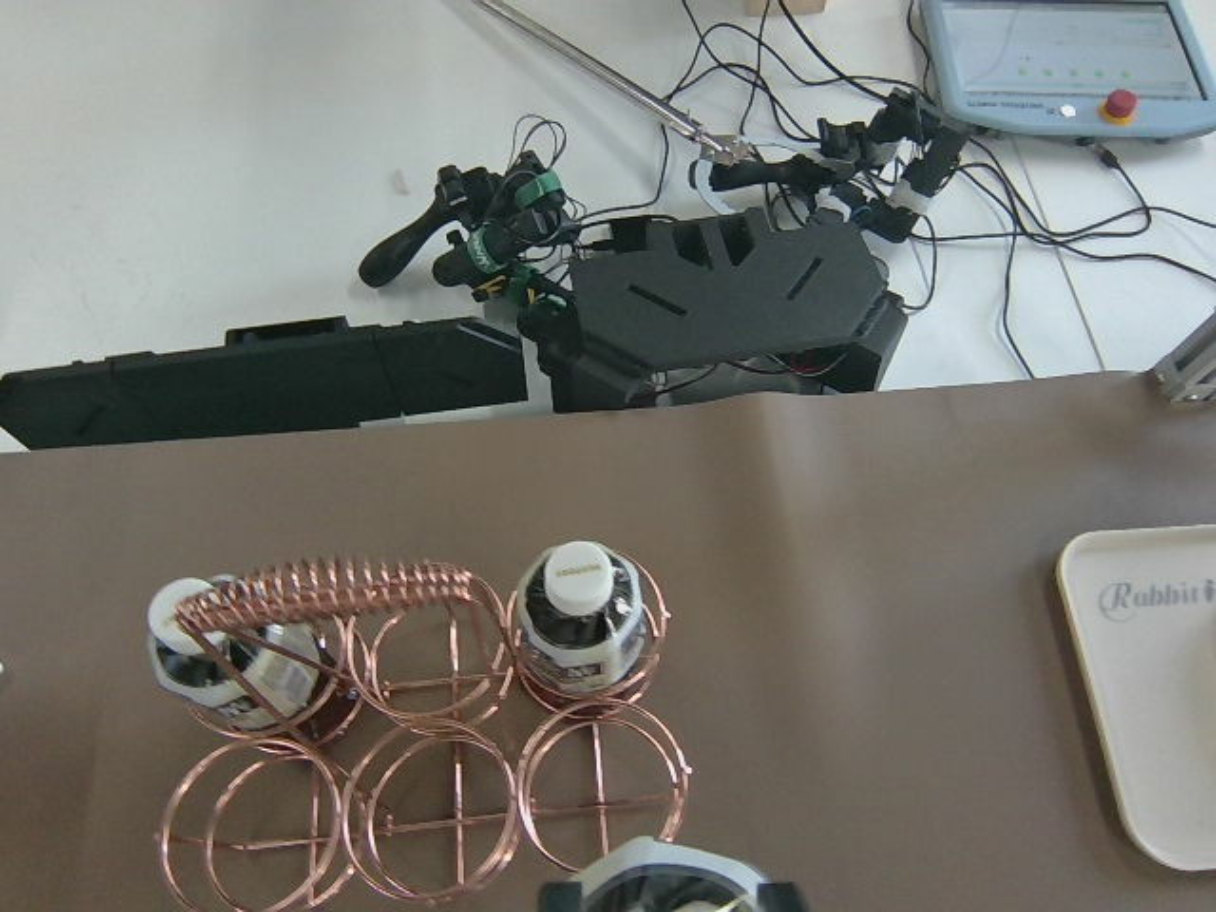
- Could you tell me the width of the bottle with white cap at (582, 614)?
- 6 centimetres
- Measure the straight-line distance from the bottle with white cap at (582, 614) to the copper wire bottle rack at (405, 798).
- 24 centimetres
